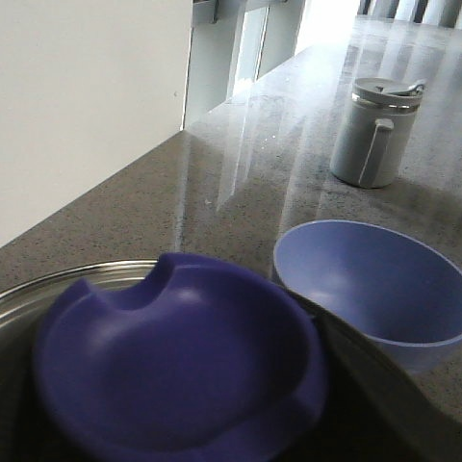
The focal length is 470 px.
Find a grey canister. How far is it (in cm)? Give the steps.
Position in the image: (382, 106)
Edge pixels: (344, 118), (407, 139)
Apparent span = √((407 - 344)² + (139 - 118)²) = 66 px
True span ≈ 8.0 cm
Distance = focal length · true span / apparent span = 470 · 8.0 / 66 = 57.0 cm
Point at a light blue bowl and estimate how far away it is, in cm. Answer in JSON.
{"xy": [393, 288], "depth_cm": 40.8}
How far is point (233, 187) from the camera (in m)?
0.600
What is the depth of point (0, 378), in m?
0.084
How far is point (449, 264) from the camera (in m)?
0.381
